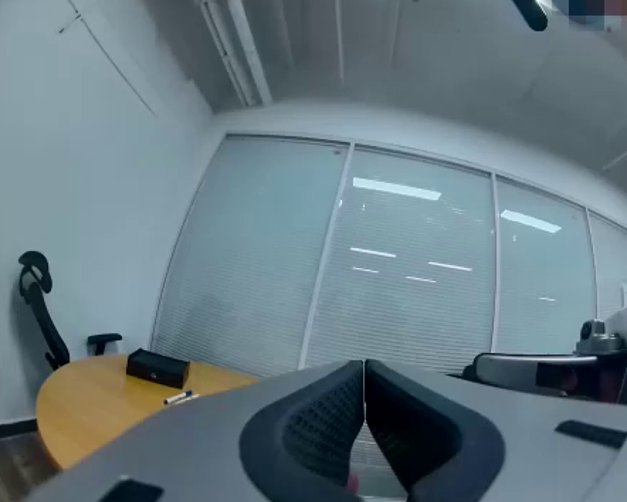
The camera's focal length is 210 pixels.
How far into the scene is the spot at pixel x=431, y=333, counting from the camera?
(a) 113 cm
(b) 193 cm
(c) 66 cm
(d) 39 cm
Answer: (a) 113 cm
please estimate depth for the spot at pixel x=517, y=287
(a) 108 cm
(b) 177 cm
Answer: (a) 108 cm
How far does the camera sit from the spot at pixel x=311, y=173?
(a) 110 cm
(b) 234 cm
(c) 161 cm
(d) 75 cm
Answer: (c) 161 cm
